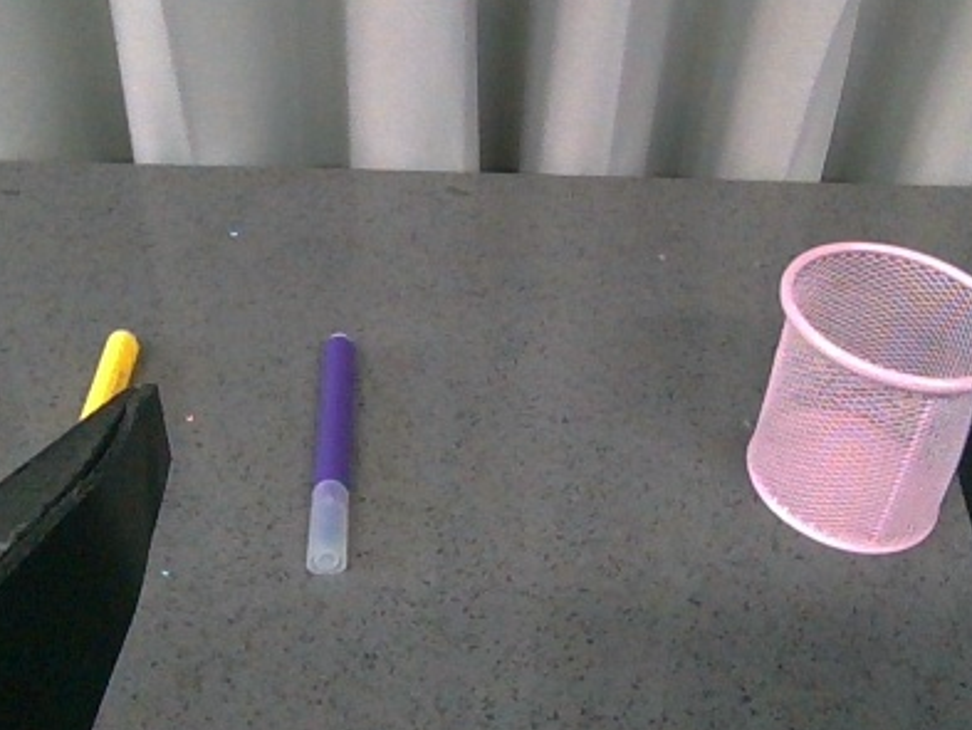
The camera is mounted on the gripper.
Operator: Do you know how far the fingertips are from the cup? (in mm) No need to be exact. Digits only.
Robot: 294
Operator: Am I, at my fingertips, closer than 700mm to the purple pen?
Robot: Yep
